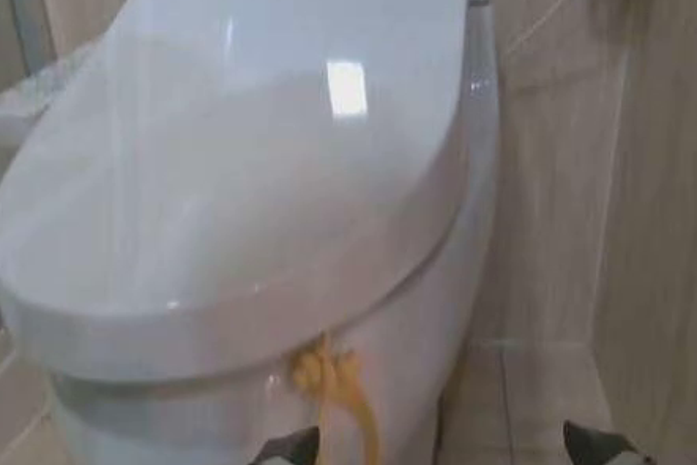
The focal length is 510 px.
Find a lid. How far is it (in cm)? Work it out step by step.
Location: (246, 167)
Endpoints: (18, 155), (462, 155)
Apparent size = 462 − 18 = 444 px
True size ≈ 34.8 cm
Distance = focal length × true size ÷ apparent size = 510 × 34.8 ÷ 444 = 40.0 cm
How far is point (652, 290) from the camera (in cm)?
77.6
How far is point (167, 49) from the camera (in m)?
0.494
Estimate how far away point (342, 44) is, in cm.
47.7
